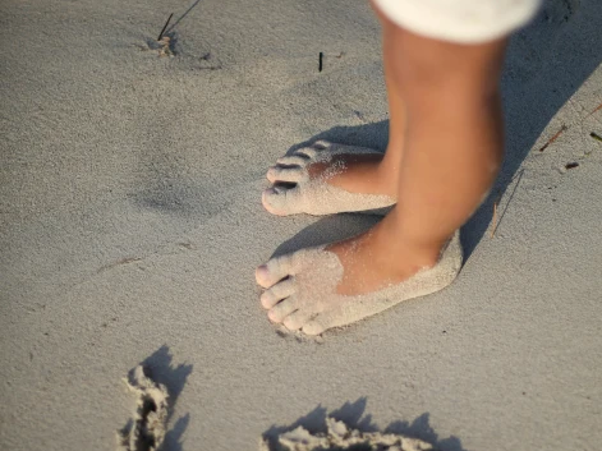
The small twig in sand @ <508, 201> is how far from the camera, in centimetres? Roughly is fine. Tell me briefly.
I'd estimate 83cm.
